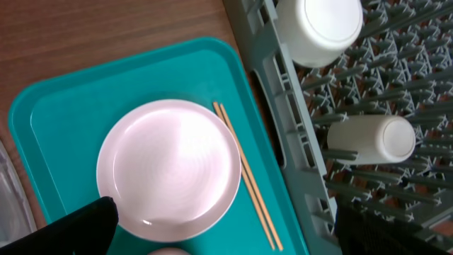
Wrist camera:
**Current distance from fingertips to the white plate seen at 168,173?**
About 23.9 centimetres.

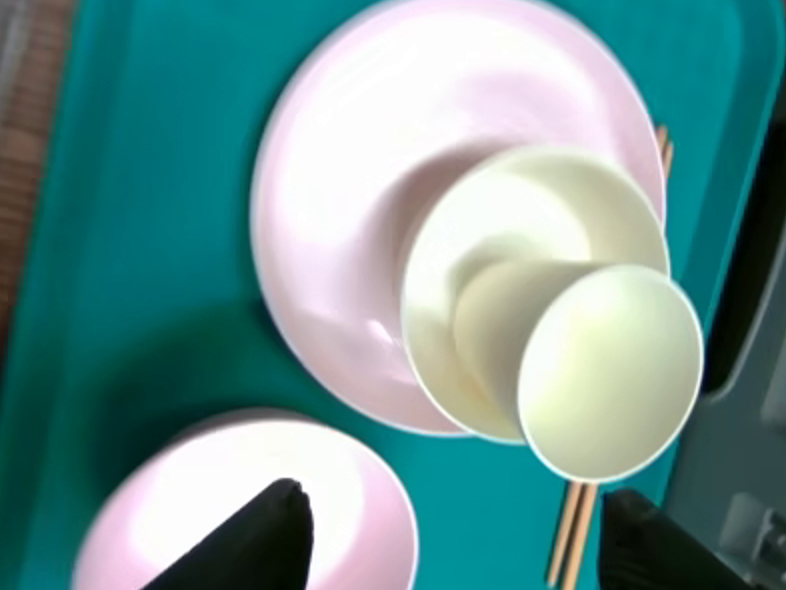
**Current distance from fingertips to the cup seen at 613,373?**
About 17.4 centimetres.

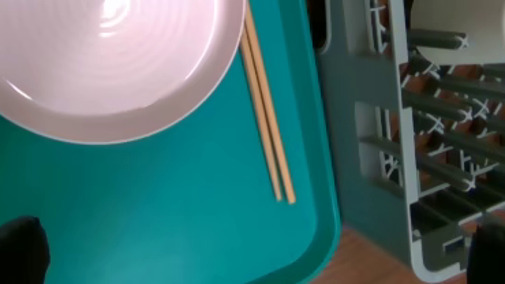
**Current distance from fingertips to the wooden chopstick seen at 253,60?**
About 24.7 centimetres.

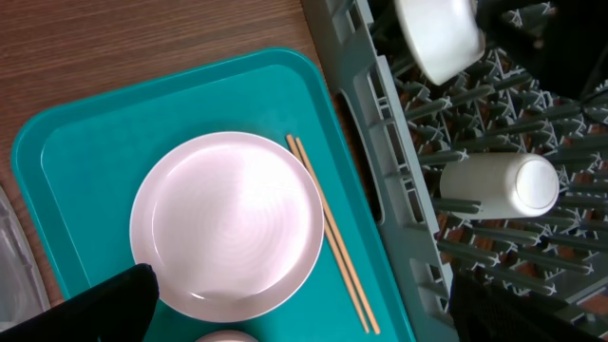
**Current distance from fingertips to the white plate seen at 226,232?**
About 23.9 centimetres.

